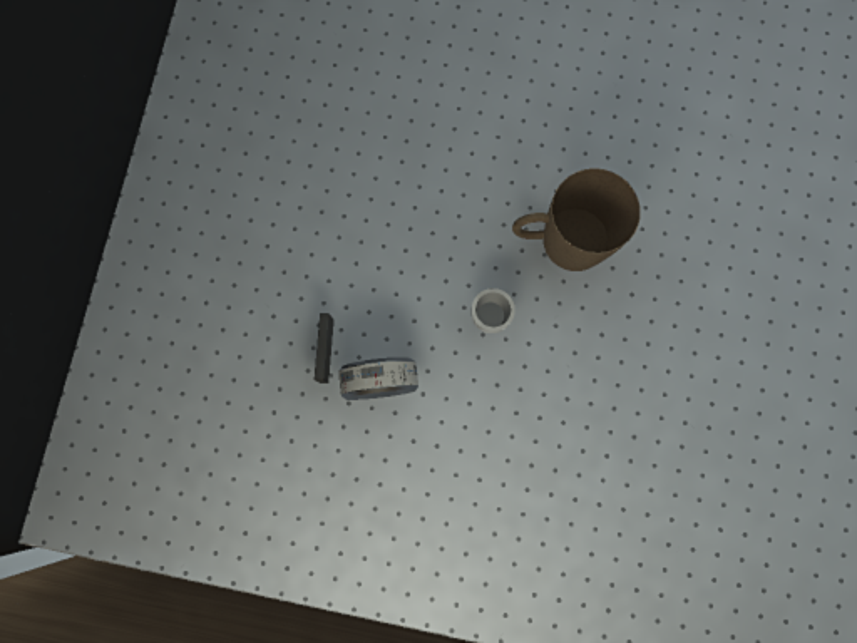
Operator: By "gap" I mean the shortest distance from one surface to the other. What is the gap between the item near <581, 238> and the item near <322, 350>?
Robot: 23 centimeters
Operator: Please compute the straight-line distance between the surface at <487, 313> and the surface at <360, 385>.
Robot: 18 centimeters
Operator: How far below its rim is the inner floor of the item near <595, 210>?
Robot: 10 centimeters
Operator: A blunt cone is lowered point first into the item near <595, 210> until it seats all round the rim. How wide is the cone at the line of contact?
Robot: 9 centimeters
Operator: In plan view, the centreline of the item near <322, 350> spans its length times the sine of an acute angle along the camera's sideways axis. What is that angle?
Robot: 6°
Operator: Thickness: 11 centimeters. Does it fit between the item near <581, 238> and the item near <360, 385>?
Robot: yes
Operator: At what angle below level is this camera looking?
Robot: 80°
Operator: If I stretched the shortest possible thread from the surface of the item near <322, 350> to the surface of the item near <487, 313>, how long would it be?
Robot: 16 centimeters
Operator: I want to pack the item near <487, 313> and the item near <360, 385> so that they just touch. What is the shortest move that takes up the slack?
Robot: 8 centimeters
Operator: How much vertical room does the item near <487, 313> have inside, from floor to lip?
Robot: 4 centimeters
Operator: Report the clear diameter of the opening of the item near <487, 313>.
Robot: 4 centimeters
